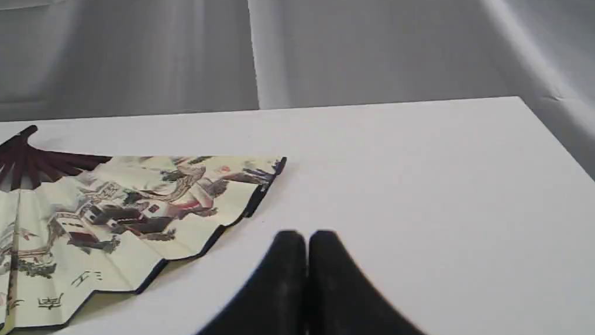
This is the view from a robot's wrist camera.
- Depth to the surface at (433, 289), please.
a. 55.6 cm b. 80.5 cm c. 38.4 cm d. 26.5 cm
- c. 38.4 cm
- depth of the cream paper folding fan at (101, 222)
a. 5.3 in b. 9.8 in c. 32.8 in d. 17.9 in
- d. 17.9 in
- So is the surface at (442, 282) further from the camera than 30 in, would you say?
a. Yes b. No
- b. No
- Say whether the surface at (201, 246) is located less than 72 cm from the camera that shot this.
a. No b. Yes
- b. Yes
